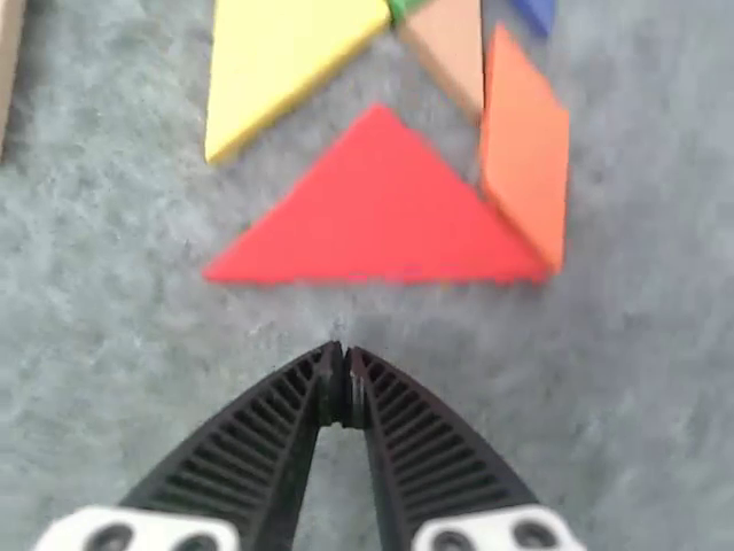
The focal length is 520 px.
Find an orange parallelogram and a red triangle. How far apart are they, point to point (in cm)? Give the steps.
Orange parallelogram: pixel (526, 142), depth ~ 14.7 cm
Red triangle: pixel (379, 211), depth ~ 14.1 cm
Difference across the image ~ 4.7 cm
Depth difference = 14.7 - 14.1 = 0.6 cm
Total distance = sqrt(difference across the image**2 + depth difference**2) = sqrt(4.7**2 + 0.6**2) = 4.7 cm
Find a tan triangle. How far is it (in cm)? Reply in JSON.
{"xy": [450, 47], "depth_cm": 14.8}
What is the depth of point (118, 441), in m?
0.130
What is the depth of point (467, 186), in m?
0.153
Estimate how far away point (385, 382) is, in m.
0.114
